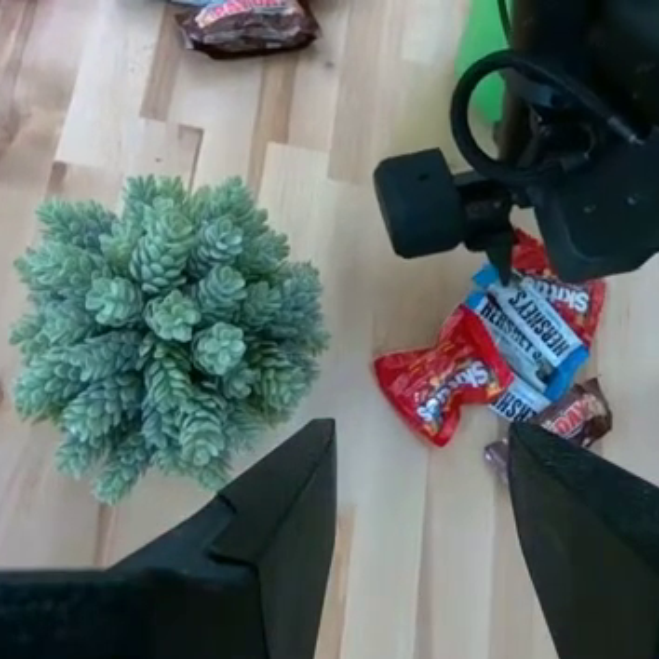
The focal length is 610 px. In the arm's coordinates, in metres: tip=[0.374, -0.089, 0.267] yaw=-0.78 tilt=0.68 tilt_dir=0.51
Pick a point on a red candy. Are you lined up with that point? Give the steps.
Red candy: pixel (436, 378)
Where the gripper would land, going straight down: (290, 505)
Offset right in the image: about 0.086 m
Offset up in the image: about 0.077 m
Image right, in the arm's axes = (cos(yaw), sin(yaw)) = (cos(-0.78), sin(-0.78)) = (0.711, -0.703)
Image up, in the arm's axes = (-sin(yaw), cos(yaw)) = (0.703, 0.711)
Move = offset right * image right + offset up * image up = 0.086 * (0.711, -0.703) + 0.077 * (0.703, 0.711) = (0.115, -0.006) m
Target = tip + move = (0.374, -0.089) + (0.115, -0.006) = (0.489, -0.095) m
Length of the move = sqrt(0.115^2 + (-0.006)^2) = 0.115 m
Lined up (within 0.02 m)? 0.115 >= 0.02, so no
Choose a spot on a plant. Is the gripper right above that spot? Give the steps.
Plant: pixel (168, 336)
Where the gripper would land, going straight down: (290, 505)
Offset right in the image: about -0.063 m
Offset up in the image: about 0.060 m
Image right, in the arm's axes = (cos(yaw), sin(yaw)) = (cos(-0.78), sin(-0.78)) = (0.711, -0.703)
Image up, in the arm's axes = (-sin(yaw), cos(yaw)) = (0.703, 0.711)
Move = offset right * image right + offset up * image up = -0.063 * (0.711, -0.703) + 0.060 * (0.703, 0.711) = (-0.003, 0.087) m
Target = tip + move = (0.374, -0.089) + (-0.003, 0.087) = (0.371, -0.002) m
Length of the move = sqrt((-0.003)^2 + 0.087^2) = 0.087 m
Lined up (within 0.02 m)? 0.087 >= 0.02, so no
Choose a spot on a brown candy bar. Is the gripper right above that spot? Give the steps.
Brown candy bar: pixel (255, 30)
Where the gripper would land, going straight down: (290, 505)
Offset right in the image: about -0.039 m
Offset up in the image: about 0.319 m
Image right, in the arm's axes = (cos(yaw), sin(yaw)) = (cos(-0.78), sin(-0.78)) = (0.711, -0.703)
Image up, in the arm's axes = (-sin(yaw), cos(yaw)) = (0.703, 0.711)
Move = offset right * image right + offset up * image up = -0.039 * (0.711, -0.703) + 0.319 * (0.703, 0.711) = (0.197, 0.254) m
Target = tip + move = (0.374, -0.089) + (0.197, 0.254) = (0.571, 0.165) m
Length of the move = sqrt(0.197^2 + 0.254^2) = 0.321 m
Lined up (within 0.02 m)? 0.321 >= 0.02, so no
